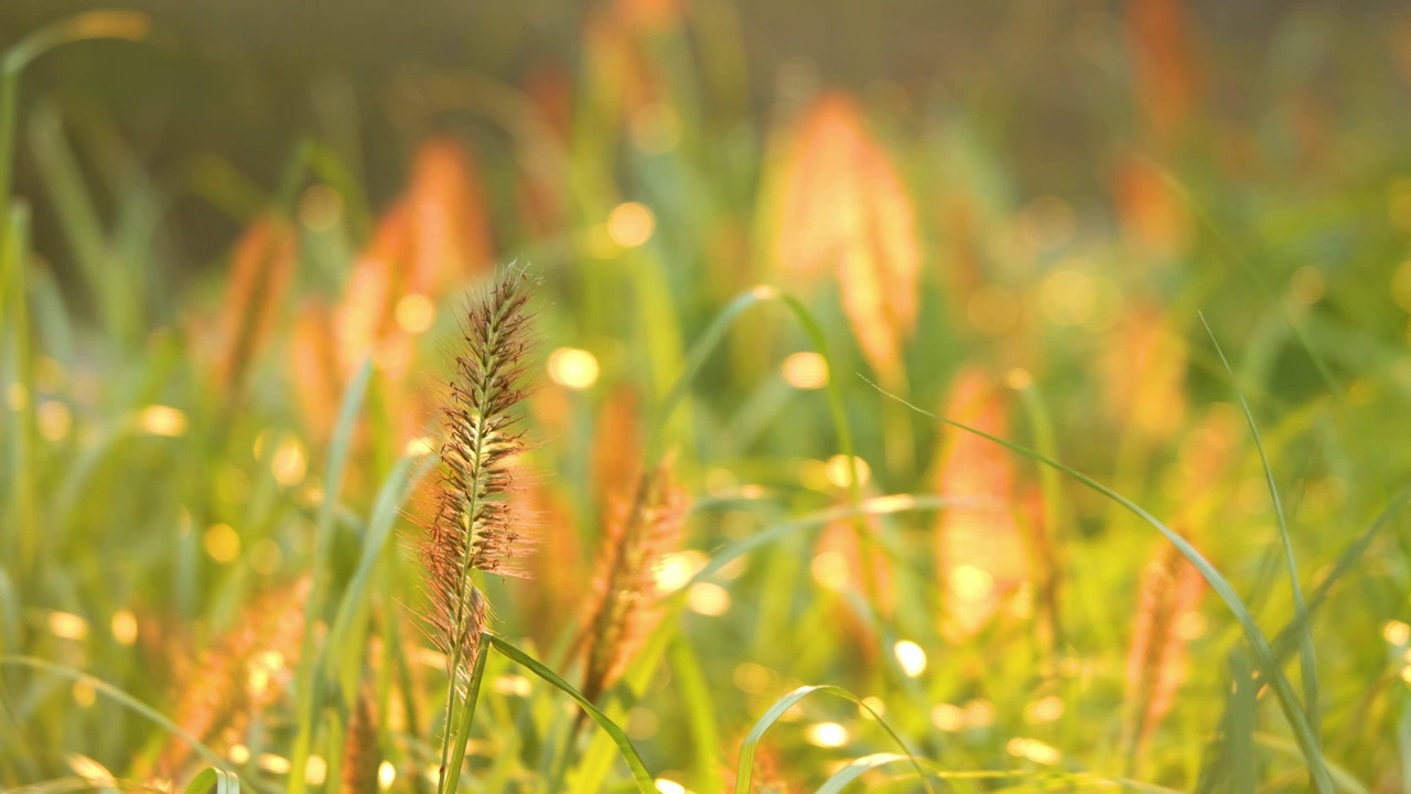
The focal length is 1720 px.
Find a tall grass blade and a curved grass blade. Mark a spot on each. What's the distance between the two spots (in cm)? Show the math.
Tall grass blade: at (1288, 542), depth ≈ 50.6 cm
Curved grass blade: at (1209, 578), depth ≈ 49.6 cm
Difference across the image ≈ 2.7 cm
Depth difference = 50.6 − 49.6 = 1.0 cm
Total distance = √(difference across the image² + depth difference²) = √(2.7² + 1.0²) = 2.9 cm
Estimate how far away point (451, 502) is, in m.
0.446
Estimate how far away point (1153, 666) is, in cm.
55.4
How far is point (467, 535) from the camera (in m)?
0.443
